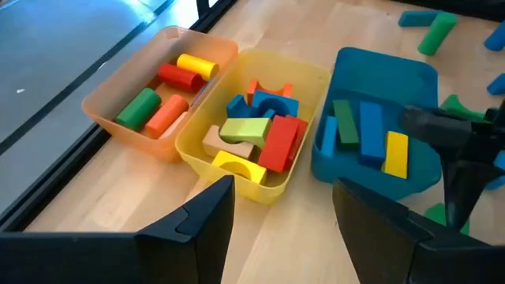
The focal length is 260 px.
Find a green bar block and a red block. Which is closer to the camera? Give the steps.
Green bar block: at (444, 23), depth ≈ 39.6 cm
Red block: at (281, 135), depth ≈ 29.4 cm
Compare the depths: 29.4 < 39.6
Answer: red block
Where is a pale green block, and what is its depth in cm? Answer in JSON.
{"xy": [241, 129], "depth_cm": 31.1}
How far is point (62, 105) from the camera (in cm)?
149.1
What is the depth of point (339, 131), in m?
0.33
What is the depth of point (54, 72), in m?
1.64
